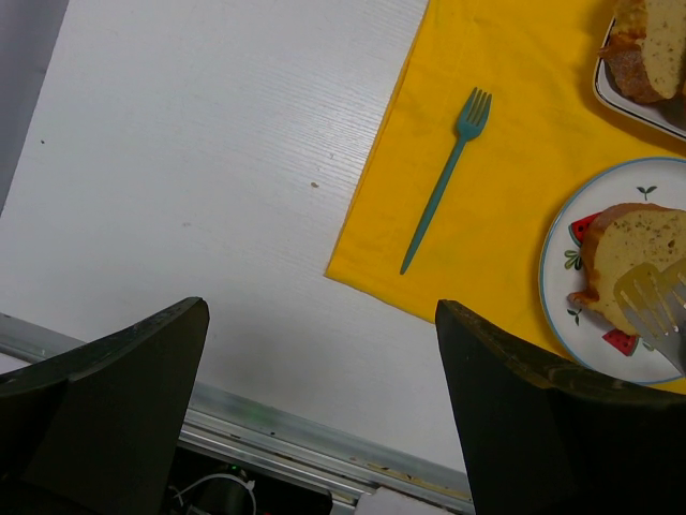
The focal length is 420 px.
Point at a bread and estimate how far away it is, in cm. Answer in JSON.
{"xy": [629, 235], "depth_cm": 35.8}
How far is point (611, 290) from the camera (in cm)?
36.2
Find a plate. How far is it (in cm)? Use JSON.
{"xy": [654, 179], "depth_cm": 37.7}
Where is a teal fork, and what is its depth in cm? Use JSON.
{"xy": [473, 118], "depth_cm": 36.6}
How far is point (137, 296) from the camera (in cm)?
37.8
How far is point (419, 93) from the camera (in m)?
0.368
